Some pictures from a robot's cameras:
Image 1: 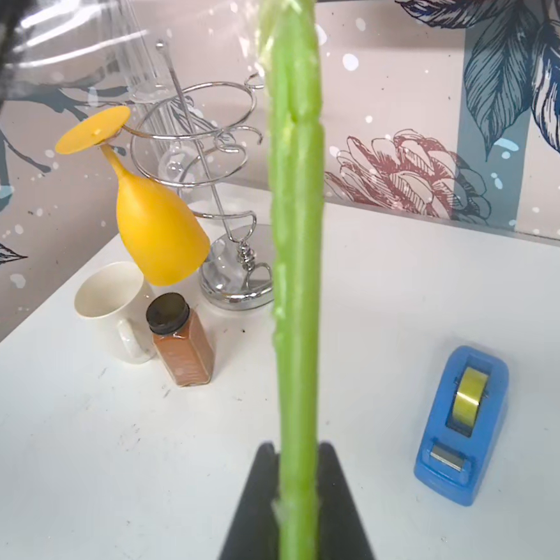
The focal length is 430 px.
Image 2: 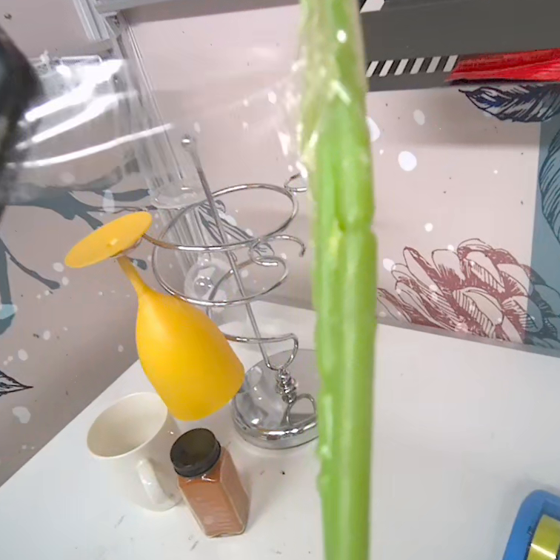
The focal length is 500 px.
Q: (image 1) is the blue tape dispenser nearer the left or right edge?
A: Right.
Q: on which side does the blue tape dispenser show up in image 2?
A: Right.
